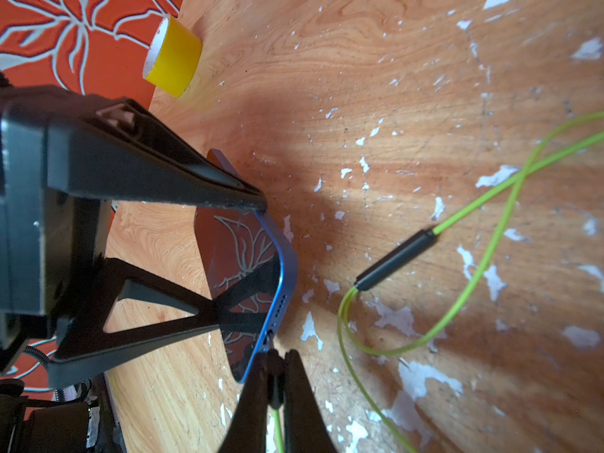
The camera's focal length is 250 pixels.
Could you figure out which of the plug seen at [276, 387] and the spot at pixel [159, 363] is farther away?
the spot at pixel [159, 363]
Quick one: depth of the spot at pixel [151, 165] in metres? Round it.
approx. 0.08m
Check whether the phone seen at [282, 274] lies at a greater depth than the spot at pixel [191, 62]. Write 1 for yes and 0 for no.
0
